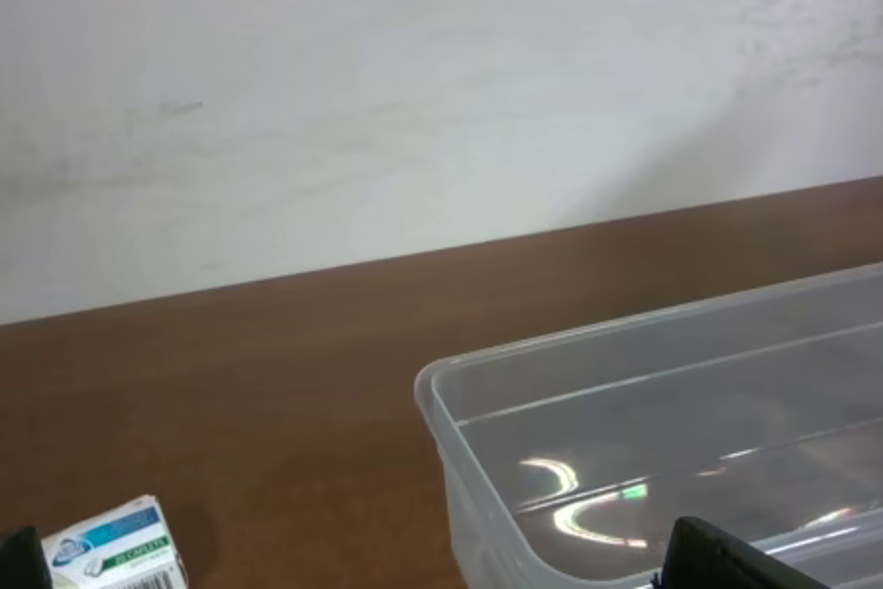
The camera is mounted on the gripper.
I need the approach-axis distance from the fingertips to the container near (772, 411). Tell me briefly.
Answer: Around 213 millimetres forward.
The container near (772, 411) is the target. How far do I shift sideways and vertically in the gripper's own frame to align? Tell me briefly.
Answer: It's 218 millimetres right and 113 millimetres down.
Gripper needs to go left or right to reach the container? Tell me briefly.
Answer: The container? right.
